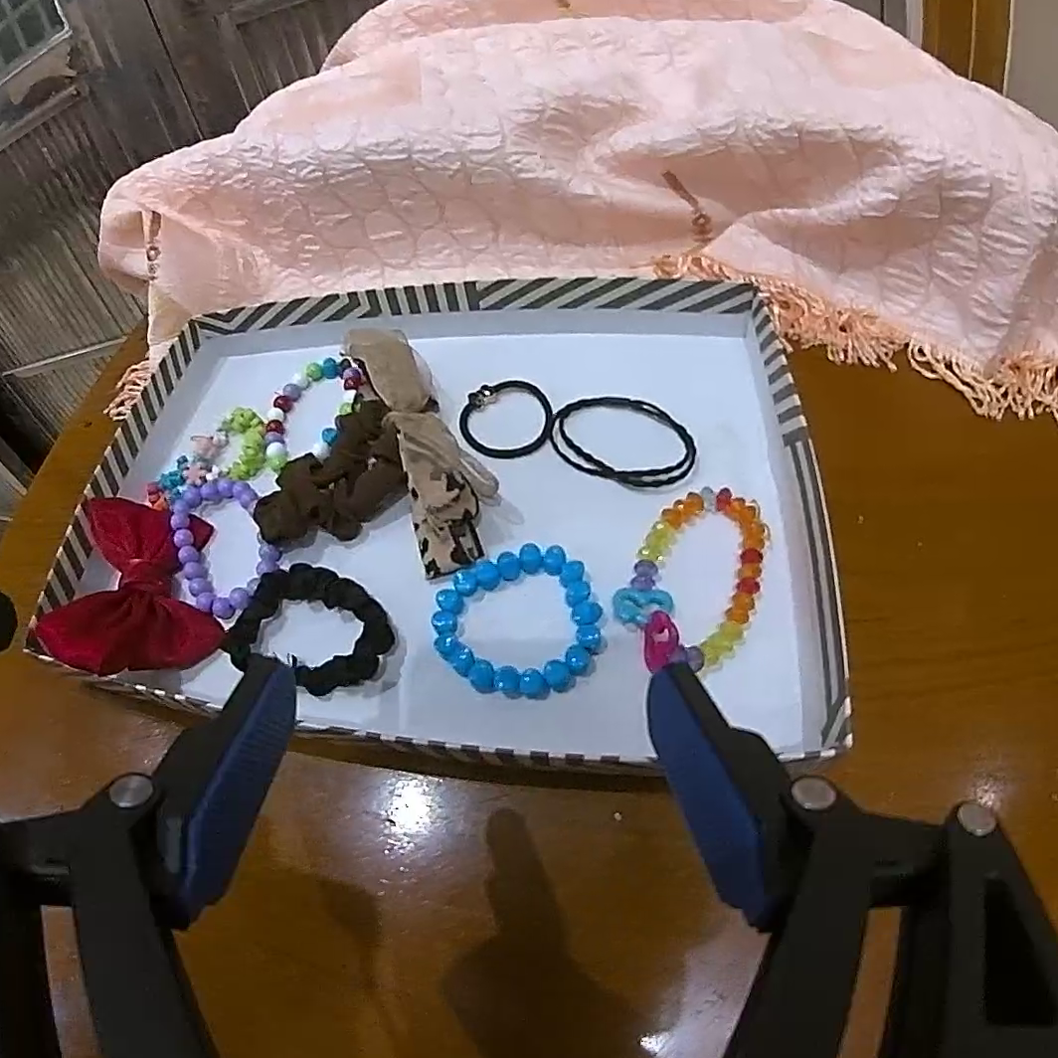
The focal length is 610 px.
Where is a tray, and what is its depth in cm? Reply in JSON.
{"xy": [689, 347], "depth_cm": 29.7}
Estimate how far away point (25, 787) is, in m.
0.222
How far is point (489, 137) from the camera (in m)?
0.300
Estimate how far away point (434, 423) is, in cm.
25.7
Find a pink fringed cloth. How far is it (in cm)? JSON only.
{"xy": [568, 113], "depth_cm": 30.8}
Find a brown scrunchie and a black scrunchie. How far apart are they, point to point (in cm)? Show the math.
Brown scrunchie: pixel (335, 490), depth ≈ 25.9 cm
Black scrunchie: pixel (302, 581), depth ≈ 24.6 cm
Difference across the image ≈ 4.0 cm
Depth difference = 25.9 − 24.6 = 1.3 cm
Total distance = √(difference across the image² + depth difference²) = √(4.0² + 1.3²) = 4.2 cm
